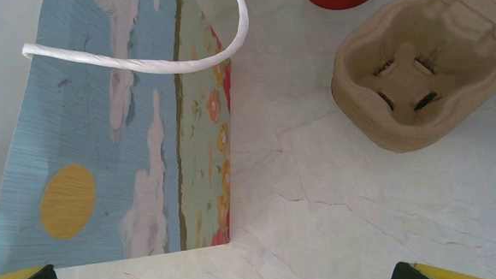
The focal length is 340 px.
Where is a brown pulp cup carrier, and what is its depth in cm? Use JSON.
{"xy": [415, 69], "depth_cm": 28.9}
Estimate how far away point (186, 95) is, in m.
0.26
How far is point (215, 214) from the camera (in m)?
0.32
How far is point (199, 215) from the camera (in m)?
0.28
